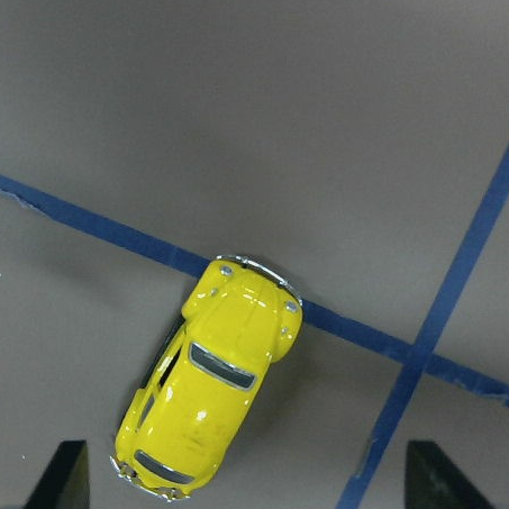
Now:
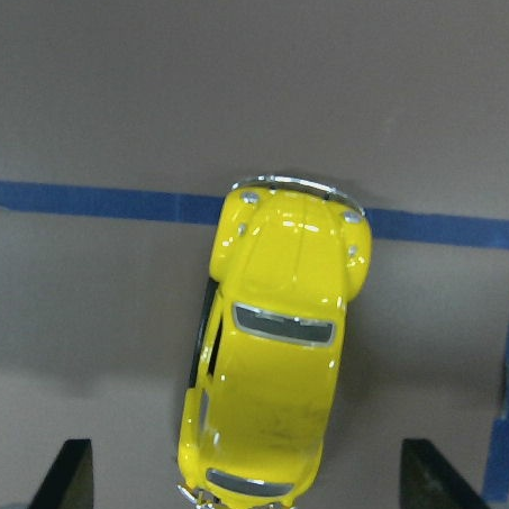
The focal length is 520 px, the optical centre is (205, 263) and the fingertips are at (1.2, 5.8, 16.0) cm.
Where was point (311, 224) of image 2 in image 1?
[263, 301]
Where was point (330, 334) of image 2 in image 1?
[251, 383]
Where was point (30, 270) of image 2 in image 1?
[51, 266]
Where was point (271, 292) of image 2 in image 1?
[220, 341]
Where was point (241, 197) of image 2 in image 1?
[219, 268]
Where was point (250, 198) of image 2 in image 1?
[225, 271]
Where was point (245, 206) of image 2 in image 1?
[221, 276]
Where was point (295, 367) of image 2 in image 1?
[220, 398]
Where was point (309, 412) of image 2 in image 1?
[220, 432]
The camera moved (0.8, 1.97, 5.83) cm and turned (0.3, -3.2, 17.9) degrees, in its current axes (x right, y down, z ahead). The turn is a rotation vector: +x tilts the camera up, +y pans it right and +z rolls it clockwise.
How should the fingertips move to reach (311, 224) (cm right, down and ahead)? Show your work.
In image 1: (263, 301)
Lens distortion: small
Corrected for the turn = (263, 301) rotated by (-0.3, 3.2, -17.9) degrees = (302, 280)
Disparity in y = 280 − 224 = 56 px
Pixels from centre = 280 − 263 = 17 px
Depth = (focal length × move down − pixels from centre × move ahead) ÷ disparity = (520 × 1.97 − 17 × 5.83) ÷ 56 = (1024.4 − 99.11) ÷ 56 = 925.29 ÷ 56 = 16.5 cm
Right of the camera = (x − centre x) × depth ÷ focal length = (311 − 205) × 16.5 ÷ 520 = 3.4 cm
Down from the camera = (y − centre y) × depth ÷ focal length = (224 − 263) × 16.5 ÷ 520 = -1.2 cm
From the fingertips = (right, down, depth) − fingertips = (3.4, -1.2, 16.5) − (1.2, 5.8, 16.0) = (2.2, -7.0, 0.5) cm
If I closed now, would that point be between the fingertips? no
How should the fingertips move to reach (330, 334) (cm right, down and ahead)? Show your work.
In image 1: (251, 383)
Lens distortion: small
Corrected for the turn = (251, 383) rotated by (-0.3, 3.2, -17.9) degrees = (316, 362)
Disparity in y = 362 − 334 = 28 px
Pixels from centre = 362 − 263 = 99 px
Depth = (focal length × move down − pixels from centre × move ahead) ÷ disparity = (520 × 1.97 − 99 × 5.83) ÷ 28 = (1024.4 − 577.17) ÷ 28 = 447.23 ÷ 28 = 16.0 cm
Right of the camera = (x − centre x) × depth ÷ focal length = (330 − 205) × 16.0 ÷ 520 = 3.8 cm
Down from the camera = (y − centre y) × depth ÷ focal length = (334 − 263) × 16.0 ÷ 520 = 2.2 cm
From the fingertips = (right, down, depth) − fingertips = (3.8, 2.2, 16.0) − (1.2, 5.8, 16.0) = (2.6, -3.6, 0.0) cm
If I closed now, would that point be between the fingertips? no
